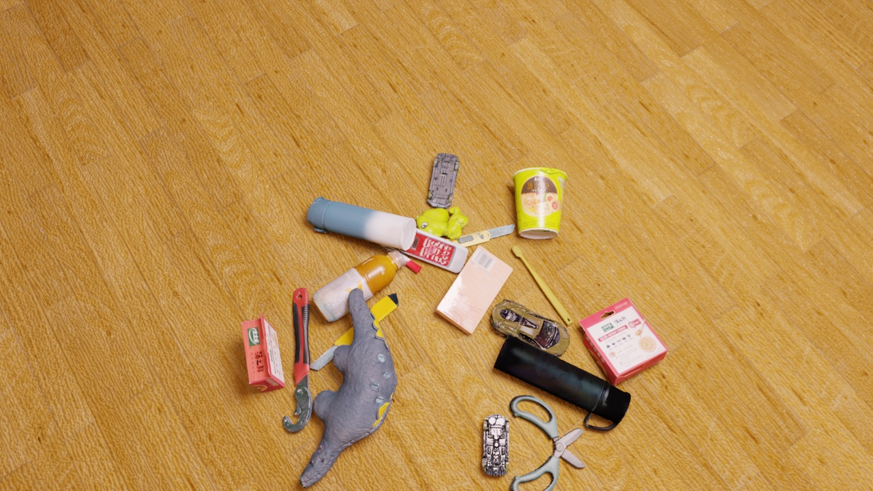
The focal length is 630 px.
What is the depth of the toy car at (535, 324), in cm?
118.9
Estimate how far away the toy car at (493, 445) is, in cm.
111.3
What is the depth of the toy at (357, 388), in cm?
111.1
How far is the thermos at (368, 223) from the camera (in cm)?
123.2
